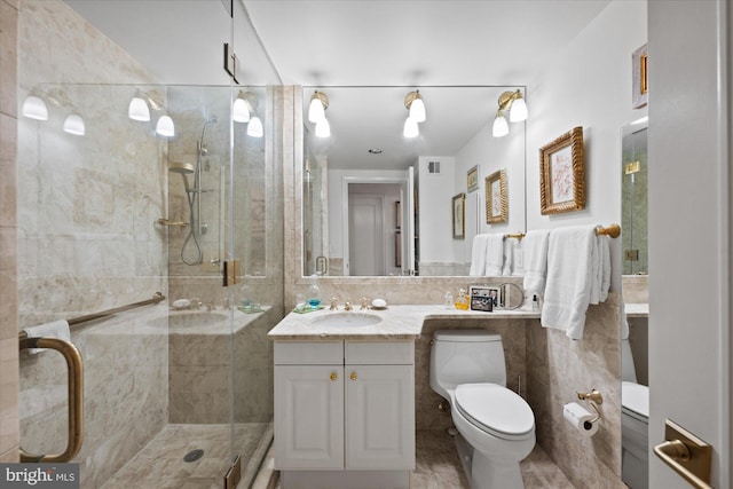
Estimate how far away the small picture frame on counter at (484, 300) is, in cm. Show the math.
Opposite edges: (469, 293), (499, 293)
Actual size ≈ 19.0 cm
Size in the image = 499 - 469 = 30 px
Focal length ≈ 310 px
Depth = focal length * actual size / size in the image = 310 * 19.0 / 30 = 196.3 cm
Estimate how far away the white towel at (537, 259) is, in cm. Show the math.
Opposite edges: (535, 229), (530, 295)
Actual size ≈ 37.2 cm
Size in the image = sqrt((535 - 530)^2 + (295 - 229)^2) = 66 px
Depth = focal length * actual size / size in the image = 310 * 37.2 / 66 = 174.7 cm
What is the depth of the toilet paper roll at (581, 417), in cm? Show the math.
Opposite edges: (563, 407), (598, 427)
Actual size ≈ 18.5 cm
Size in the image = sqrt((598 - 563)^2 + (427 - 407)^2) = 40 px
Depth = focal length * actual size / size in the image = 310 * 18.5 / 40 = 143.4 cm
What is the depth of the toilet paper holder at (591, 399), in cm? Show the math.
Opposite edges: (576, 392), (602, 415)
Actual size ≈ 16.5 cm
Size in the image = sqrt((602 - 576)^2 + (415 - 392)^2) = 35 px
Depth = focal length * actual size / size in the image = 310 * 16.5 / 35 = 146.1 cm
